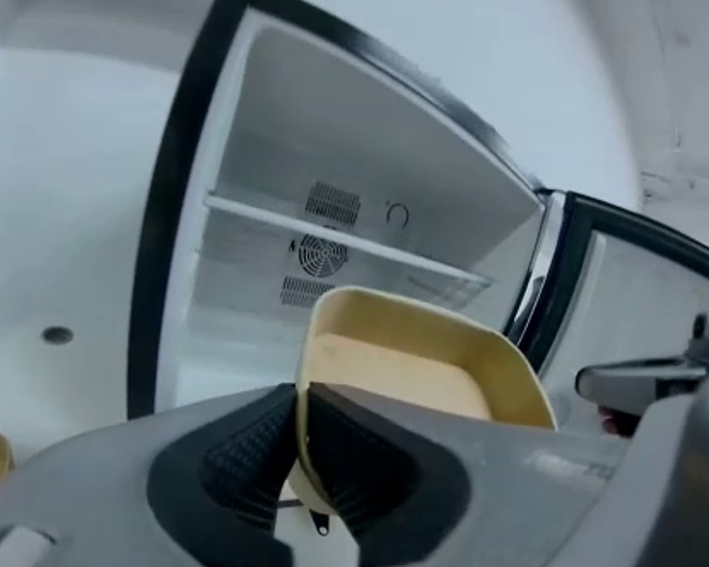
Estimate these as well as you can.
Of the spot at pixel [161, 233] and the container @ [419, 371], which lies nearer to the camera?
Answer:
The spot at pixel [161, 233].
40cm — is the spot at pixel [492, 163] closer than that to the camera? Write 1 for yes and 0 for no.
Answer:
1
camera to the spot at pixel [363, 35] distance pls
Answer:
~13.0cm.
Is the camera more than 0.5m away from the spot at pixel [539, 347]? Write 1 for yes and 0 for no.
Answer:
0
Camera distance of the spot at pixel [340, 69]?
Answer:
~14.0cm.
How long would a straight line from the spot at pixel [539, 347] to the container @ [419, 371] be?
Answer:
~21.2cm.
